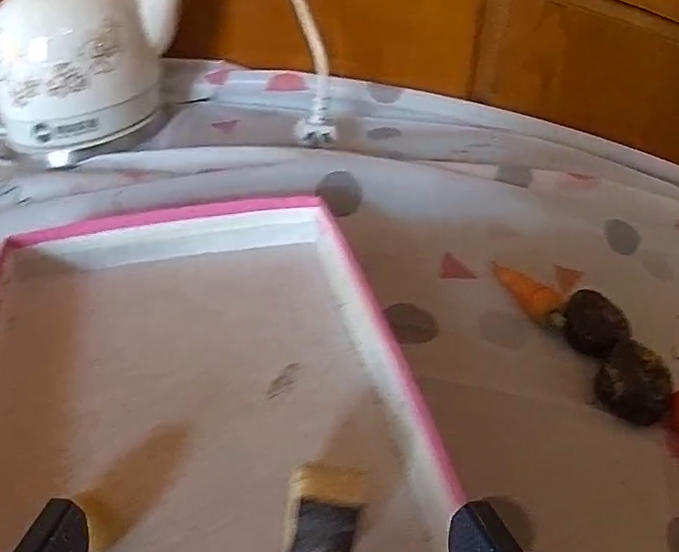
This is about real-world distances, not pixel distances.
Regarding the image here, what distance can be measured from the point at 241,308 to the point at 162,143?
227mm

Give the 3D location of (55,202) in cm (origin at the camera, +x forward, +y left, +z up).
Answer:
(35.1, 19.4, 5.6)

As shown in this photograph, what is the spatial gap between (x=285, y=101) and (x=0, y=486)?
415mm

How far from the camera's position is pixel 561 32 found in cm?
46.3

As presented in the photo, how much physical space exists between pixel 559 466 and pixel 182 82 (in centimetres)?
46.9

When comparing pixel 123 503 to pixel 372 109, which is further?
pixel 372 109

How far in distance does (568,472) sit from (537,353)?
0.077 m

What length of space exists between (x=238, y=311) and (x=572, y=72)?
15.88 inches

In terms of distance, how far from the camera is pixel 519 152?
0.470 meters

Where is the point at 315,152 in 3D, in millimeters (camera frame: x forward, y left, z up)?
(384, 15, 86)

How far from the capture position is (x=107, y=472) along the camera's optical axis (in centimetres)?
20.6

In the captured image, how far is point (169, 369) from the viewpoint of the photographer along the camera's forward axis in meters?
0.254

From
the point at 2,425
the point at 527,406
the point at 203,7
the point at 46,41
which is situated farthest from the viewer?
the point at 203,7

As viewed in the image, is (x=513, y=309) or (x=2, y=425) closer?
(x=2, y=425)

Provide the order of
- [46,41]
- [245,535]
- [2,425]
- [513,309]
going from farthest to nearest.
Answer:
[46,41]
[513,309]
[2,425]
[245,535]

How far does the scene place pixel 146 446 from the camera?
0.219 meters

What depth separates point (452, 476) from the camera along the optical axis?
0.189 meters

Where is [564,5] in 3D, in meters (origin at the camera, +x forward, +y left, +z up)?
(0.448, -0.214, 0.255)

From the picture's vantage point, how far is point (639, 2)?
16.67 inches

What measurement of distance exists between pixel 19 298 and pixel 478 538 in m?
0.282

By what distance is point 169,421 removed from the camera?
0.231 meters

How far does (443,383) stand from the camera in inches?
10.58
